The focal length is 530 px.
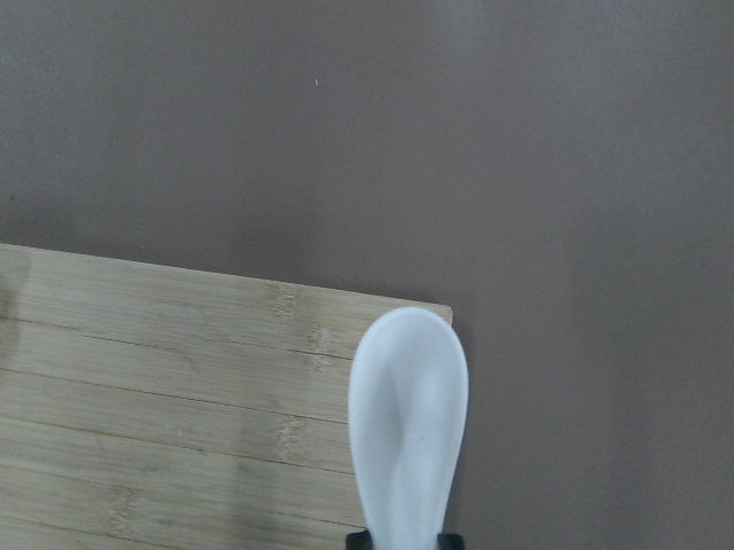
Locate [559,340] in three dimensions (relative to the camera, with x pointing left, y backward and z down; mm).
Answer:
(-99, -276, 33)

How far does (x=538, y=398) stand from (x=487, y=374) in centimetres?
2.8

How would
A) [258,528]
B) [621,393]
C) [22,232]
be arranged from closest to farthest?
[258,528]
[621,393]
[22,232]

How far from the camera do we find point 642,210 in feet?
0.948

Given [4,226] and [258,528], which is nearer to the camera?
[258,528]

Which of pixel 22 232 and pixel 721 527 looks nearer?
pixel 721 527

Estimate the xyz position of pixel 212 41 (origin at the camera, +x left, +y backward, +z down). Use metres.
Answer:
(0.092, -0.315, -0.140)

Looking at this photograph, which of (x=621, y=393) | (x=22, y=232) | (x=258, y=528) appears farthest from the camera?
(x=22, y=232)

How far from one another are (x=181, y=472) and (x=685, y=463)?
24.6 cm

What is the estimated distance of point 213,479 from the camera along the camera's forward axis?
25.4cm

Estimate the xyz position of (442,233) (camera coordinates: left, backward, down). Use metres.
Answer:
(-0.040, -0.289, -0.024)

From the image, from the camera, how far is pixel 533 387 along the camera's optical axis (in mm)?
272

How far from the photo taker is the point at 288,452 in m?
0.256

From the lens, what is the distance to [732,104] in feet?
0.984

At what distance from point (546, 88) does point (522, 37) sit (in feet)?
0.116

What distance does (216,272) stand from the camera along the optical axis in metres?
0.287

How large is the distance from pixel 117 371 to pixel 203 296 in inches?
2.18

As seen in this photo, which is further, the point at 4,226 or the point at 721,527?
the point at 4,226

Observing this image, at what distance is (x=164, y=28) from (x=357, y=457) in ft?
0.918

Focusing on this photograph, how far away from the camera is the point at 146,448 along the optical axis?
0.256m

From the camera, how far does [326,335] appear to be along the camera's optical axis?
0.266 metres

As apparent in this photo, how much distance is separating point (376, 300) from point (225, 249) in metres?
0.089

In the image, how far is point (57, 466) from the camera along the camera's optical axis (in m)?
0.255
